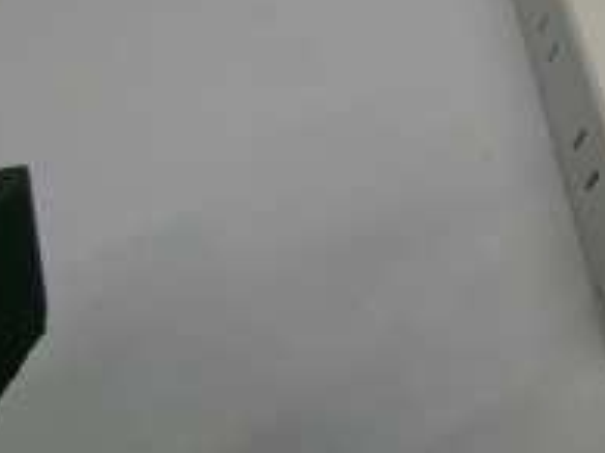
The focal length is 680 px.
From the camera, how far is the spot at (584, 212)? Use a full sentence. From where the picture was taken, the spot at (584, 212) is about 6.4in away.
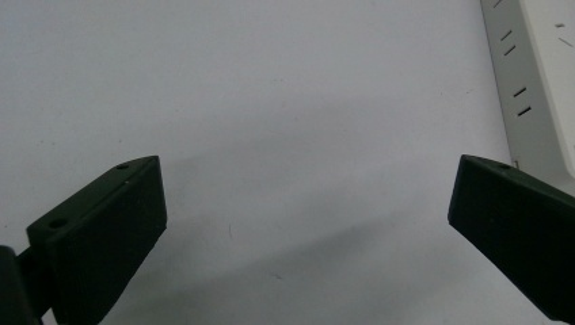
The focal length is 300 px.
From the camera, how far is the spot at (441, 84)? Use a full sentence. From where the picture was taken, the spot at (441, 84) is about 6.5in away.
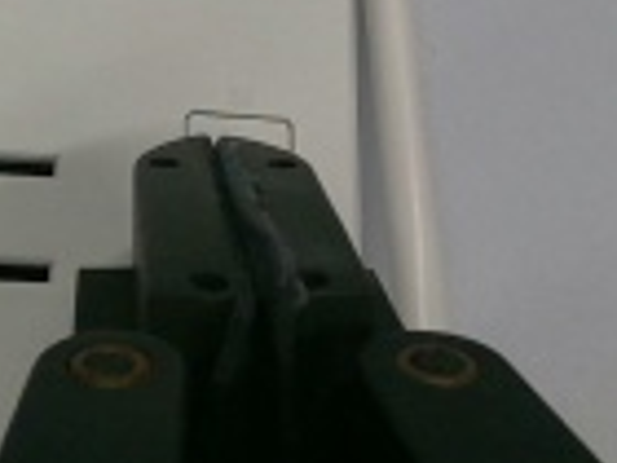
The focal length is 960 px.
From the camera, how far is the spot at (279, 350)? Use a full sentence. From where the picture was taken, the spot at (279, 350) is about 3.2in away.
